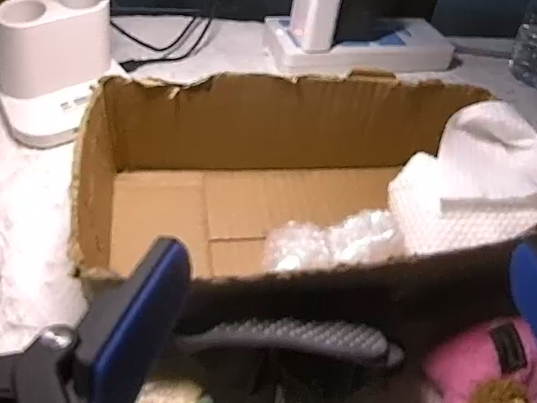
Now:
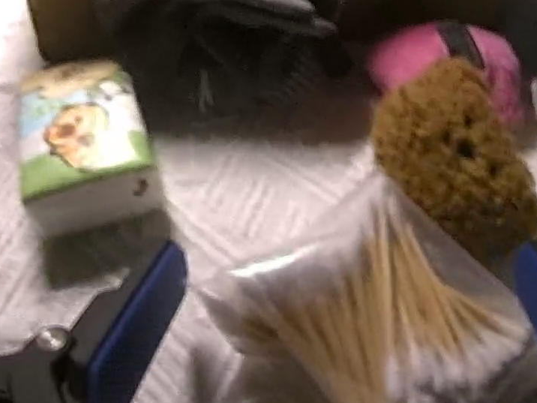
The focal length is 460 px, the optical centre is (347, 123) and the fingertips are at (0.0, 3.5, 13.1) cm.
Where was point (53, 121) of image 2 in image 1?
out of view
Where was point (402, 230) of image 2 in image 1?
out of view
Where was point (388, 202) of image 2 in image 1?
out of view
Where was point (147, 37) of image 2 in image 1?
[224, 358]
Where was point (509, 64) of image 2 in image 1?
out of view
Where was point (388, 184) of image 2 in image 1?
out of view
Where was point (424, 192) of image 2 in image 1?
out of view
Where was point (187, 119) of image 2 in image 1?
out of view
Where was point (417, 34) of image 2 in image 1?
[472, 339]
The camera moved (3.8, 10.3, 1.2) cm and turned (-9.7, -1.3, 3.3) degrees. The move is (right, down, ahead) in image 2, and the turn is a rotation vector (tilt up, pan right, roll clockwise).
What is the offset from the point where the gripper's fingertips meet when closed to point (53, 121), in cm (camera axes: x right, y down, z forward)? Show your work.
Match in image 1: out of view, so can't triangulate
Depth ≈ 13.1 cm
Right of the camera ≈ -9.8 cm
Down from the camera ≈ 0.0 cm
From the fingertips = (right, down, depth) − fingertips = (-9.8, 0.0, 13.1) − (0.0, 3.5, 13.1) = (-9.8, -3.5, 0.0) cm
Between the fingers? no
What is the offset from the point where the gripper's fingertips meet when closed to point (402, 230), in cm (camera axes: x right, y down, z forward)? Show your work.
Match in image 1: out of view, so can't triangulate
Depth ≈ 12.3 cm
Right of the camera = (x − centre x) × depth / focal length = (402 − 347) × 12.3 / 460 = 1.5 cm
Down from the camera = (y − centre y) × depth / focal length = (230 − 123) × 12.3 / 460 = 2.9 cm
From the fingertips = (right, down, depth) − fingertips = (1.5, 2.9, 12.3) − (0.0, 3.5, 13.1) = (1.5, -0.6, -0.8) cm
Between the fingers? yes
